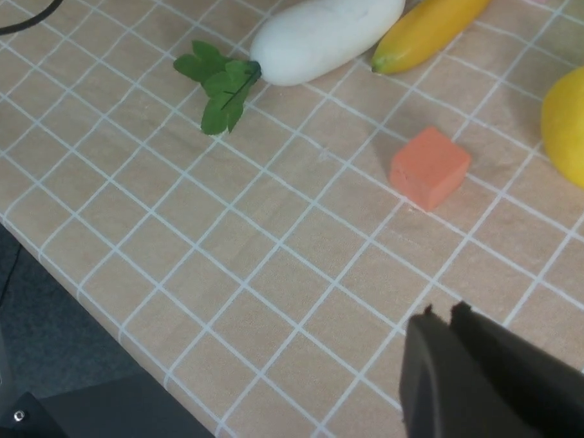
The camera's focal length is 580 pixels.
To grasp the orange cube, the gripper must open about 4.6cm.
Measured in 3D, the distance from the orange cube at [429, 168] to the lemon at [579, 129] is 8.7cm.
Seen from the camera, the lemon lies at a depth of 35.3cm.
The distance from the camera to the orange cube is 37.9cm.
